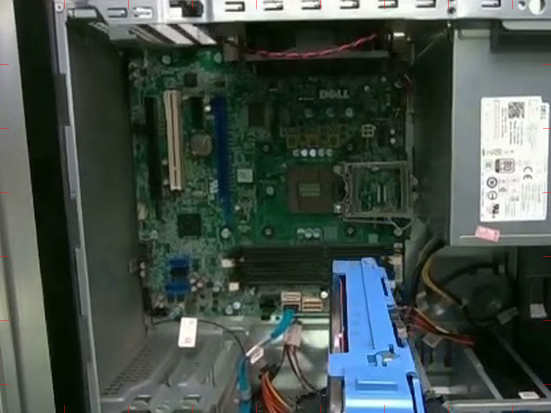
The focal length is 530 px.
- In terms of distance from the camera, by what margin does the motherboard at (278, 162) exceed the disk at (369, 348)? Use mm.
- 313 mm
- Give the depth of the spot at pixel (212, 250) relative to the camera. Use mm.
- 488 mm
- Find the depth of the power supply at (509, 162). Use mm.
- 315 mm
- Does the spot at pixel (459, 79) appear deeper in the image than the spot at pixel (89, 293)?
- no
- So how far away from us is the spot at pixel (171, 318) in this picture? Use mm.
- 499 mm
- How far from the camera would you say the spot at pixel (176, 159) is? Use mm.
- 466 mm
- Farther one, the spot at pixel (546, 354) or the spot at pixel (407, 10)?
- the spot at pixel (546, 354)
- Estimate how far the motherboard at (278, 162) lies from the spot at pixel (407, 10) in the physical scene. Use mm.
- 202 mm
